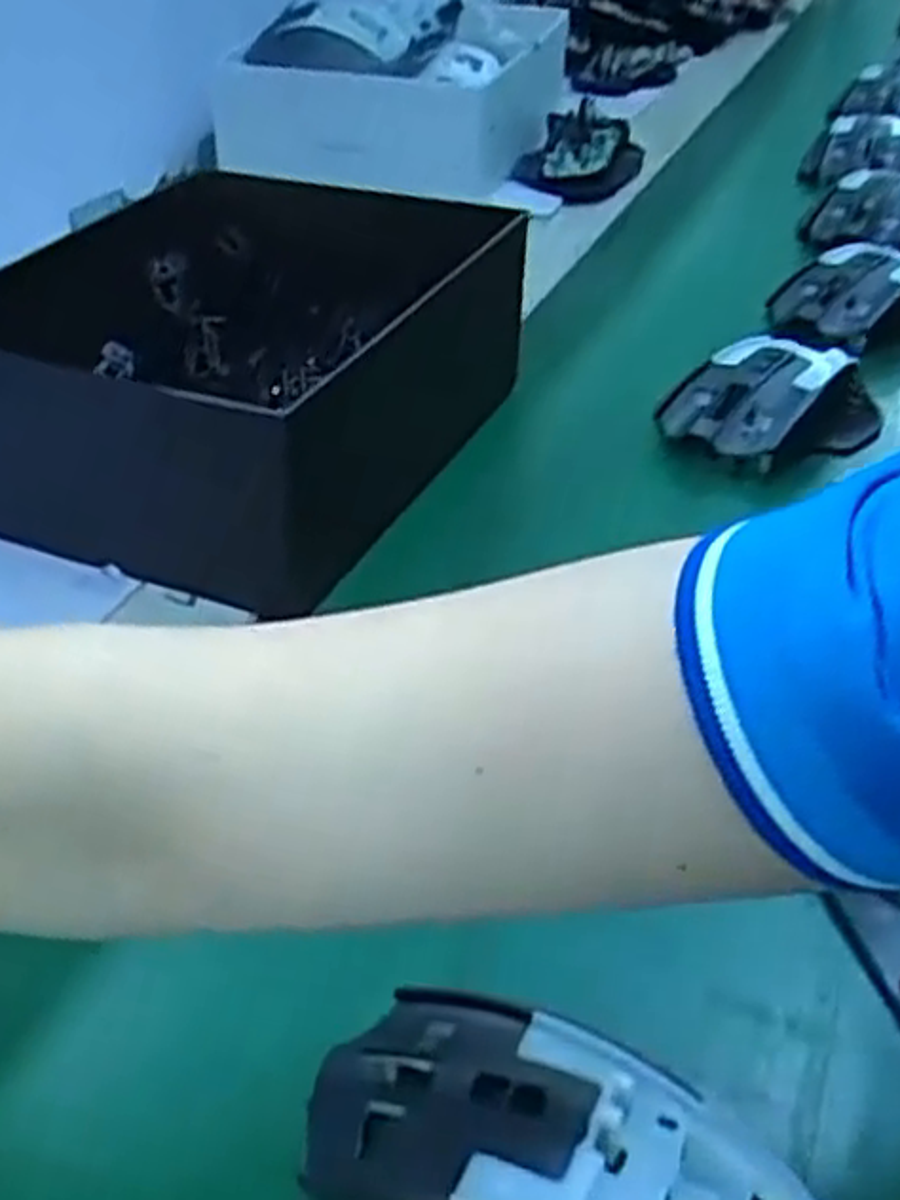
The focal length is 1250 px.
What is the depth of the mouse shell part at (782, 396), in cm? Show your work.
Endpoints: (656, 428), (862, 379)
Physical span ≈ 9.6 cm
Apparent span = √((862 − 656)² + (428 − 379)²) = 212 px
Depth = focal length × physical span / apparent span = 1250 × 9.6 / 212 = 56.6 cm
